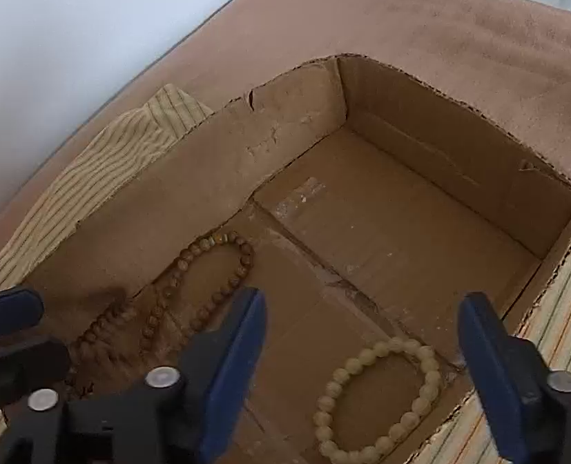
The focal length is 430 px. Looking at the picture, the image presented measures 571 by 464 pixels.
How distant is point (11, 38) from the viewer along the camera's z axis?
0.916ft

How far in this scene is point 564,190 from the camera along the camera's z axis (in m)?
0.15

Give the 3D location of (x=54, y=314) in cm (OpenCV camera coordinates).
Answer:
(-13.0, 4.8, 21.0)

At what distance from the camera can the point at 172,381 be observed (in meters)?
0.08

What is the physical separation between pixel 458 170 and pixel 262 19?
27.7 cm

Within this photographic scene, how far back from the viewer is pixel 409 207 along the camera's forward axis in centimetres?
22.8

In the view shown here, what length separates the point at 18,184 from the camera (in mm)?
353

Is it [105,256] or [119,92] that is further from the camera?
[119,92]

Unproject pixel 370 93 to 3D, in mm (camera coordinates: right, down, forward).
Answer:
(48, -79, 231)

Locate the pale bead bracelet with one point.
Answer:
(378,402)

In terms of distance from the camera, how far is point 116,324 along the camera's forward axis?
230mm

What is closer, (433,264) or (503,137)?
(503,137)

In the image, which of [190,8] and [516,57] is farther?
[190,8]

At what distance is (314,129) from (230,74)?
0.13 meters

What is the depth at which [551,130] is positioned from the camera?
242 mm

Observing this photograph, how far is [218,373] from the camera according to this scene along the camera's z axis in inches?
3.35

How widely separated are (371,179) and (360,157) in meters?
0.02

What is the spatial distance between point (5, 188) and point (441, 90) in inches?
15.65
